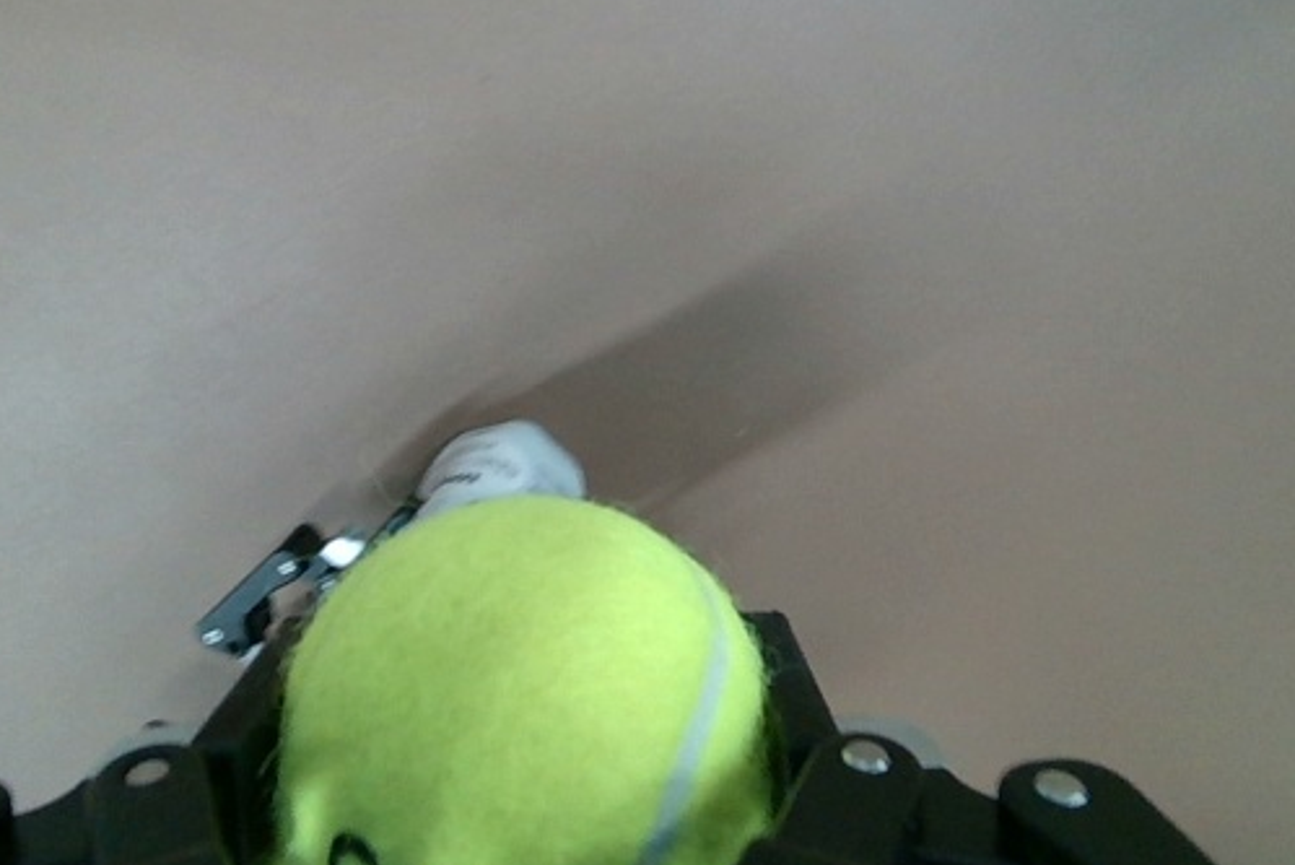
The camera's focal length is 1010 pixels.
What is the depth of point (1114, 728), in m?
0.507
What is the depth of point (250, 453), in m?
0.500
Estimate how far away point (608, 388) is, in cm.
47.7
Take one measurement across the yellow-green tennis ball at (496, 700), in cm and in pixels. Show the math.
True size ≈ 6.0 cm
Endpoints: (286, 700), (761, 700)
Apparent size = 761 − 286 = 475 px
